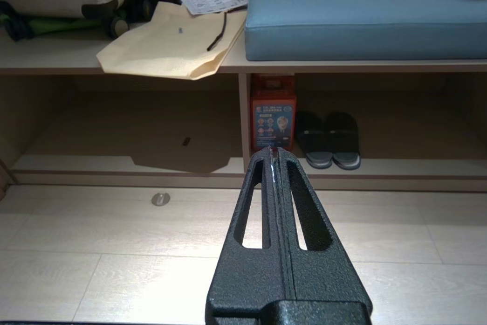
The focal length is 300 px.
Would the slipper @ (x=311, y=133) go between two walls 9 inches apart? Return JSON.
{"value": true}

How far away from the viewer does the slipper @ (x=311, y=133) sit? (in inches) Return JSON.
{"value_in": 40.0}

